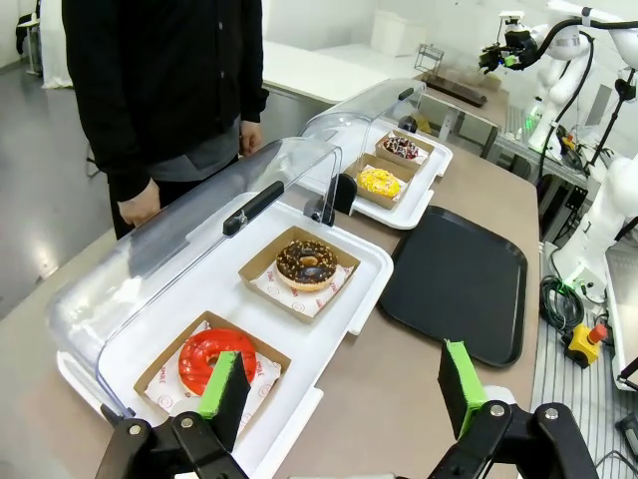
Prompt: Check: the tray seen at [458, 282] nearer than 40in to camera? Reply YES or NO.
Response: YES

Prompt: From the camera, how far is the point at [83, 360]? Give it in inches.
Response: 9.4in

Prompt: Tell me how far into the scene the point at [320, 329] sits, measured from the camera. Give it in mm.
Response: 488mm

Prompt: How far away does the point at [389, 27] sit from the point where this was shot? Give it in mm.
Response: 1878mm

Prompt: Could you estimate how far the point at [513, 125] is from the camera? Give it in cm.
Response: 173.8cm

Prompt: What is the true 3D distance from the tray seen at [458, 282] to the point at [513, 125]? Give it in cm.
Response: 158.3cm

